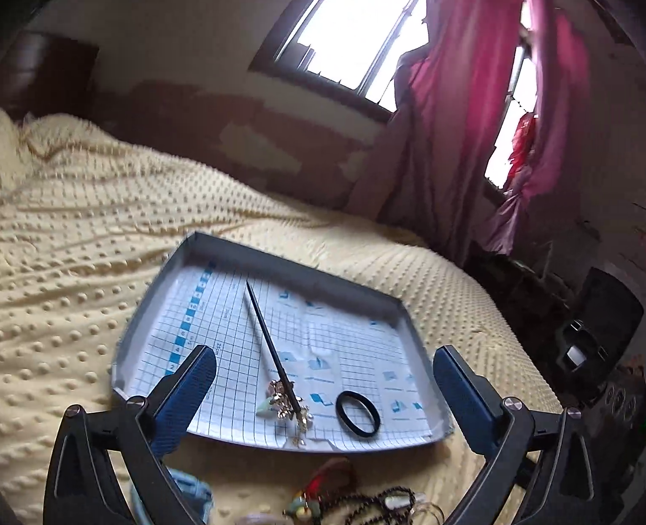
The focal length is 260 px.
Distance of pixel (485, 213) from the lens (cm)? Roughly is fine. Roughly 122cm.
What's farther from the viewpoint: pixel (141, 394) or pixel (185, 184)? That's pixel (185, 184).
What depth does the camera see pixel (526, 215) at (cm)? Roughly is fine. 123cm.
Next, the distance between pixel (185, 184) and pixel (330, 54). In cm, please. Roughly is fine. Around 100cm.
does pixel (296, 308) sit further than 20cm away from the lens Yes.
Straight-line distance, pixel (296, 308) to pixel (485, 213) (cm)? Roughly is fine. approx 133cm
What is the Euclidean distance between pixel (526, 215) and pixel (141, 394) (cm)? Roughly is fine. 182cm
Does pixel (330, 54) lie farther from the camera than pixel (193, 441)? Yes.
